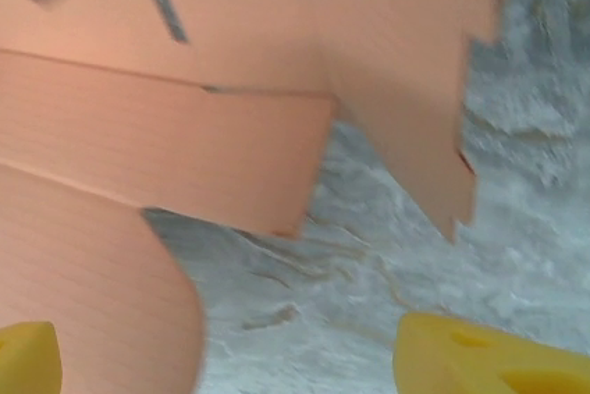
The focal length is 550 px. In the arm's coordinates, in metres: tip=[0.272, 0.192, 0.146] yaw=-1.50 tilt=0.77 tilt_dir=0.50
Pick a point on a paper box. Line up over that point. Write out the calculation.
Paper box: pixel (52, 180)
Going straight down, the gripper lands at: (353, 304)
Error right in the picture: about -0.070 m
Error up in the picture: about 0.040 m
Picture right, in the arm's axes = (cos(yaw), sin(yaw)) = (cos(-1.50), sin(-1.50)) = (0.071, -0.997)
Picture up, in the arm's axes = (-sin(yaw), cos(yaw)) = (0.997, 0.071)
Move = error right * picture right + error up * picture up = -0.070 * (0.071, -0.997) + 0.040 * (0.997, 0.071) = (0.035, 0.073) m
Target = tip + move = (0.272, 0.192) + (0.035, 0.073) = (0.307, 0.265) m
Distance to move = sqrt(0.035^2 + 0.073^2) = 0.081 m
Lined up to begin with (within 0.02 m)? 0.081 >= 0.02, so no
